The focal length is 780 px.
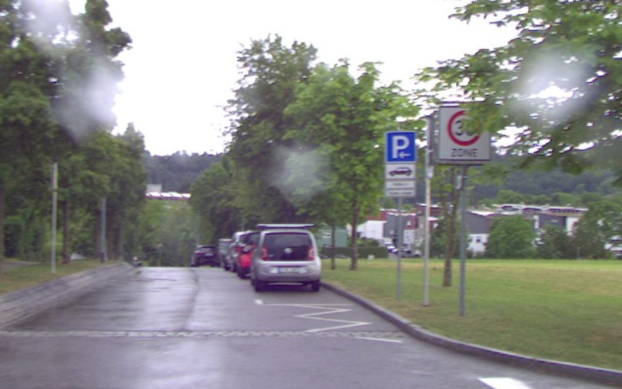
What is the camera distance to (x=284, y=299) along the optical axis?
15.8m

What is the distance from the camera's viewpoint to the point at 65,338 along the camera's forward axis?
31.7ft

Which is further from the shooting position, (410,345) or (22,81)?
(22,81)

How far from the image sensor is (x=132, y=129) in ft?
114

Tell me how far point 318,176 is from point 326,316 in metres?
18.6

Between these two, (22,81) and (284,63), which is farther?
(284,63)

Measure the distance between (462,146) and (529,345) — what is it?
395cm

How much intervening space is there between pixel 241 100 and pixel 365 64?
35.2 feet

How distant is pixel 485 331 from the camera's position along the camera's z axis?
10132mm

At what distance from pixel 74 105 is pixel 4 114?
176 cm

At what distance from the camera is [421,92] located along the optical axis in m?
19.8

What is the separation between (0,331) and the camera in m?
10.3

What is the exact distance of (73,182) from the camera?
76.7 ft

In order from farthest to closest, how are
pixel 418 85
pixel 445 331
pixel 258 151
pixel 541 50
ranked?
pixel 258 151
pixel 418 85
pixel 445 331
pixel 541 50

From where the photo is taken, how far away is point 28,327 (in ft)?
35.2

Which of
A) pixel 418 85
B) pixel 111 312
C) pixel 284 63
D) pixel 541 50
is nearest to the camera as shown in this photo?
pixel 541 50

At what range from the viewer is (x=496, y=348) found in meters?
9.03

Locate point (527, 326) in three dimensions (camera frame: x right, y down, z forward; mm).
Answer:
(2782, 1660, 10575)

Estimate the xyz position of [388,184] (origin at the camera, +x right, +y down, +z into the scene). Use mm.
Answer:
(1483, -184, 15766)

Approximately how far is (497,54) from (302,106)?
17.4 metres

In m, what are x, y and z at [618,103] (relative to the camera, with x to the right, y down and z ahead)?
(4.04, -1.15, 11.06)

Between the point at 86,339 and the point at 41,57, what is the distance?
748 cm

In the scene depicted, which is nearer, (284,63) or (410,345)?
(410,345)
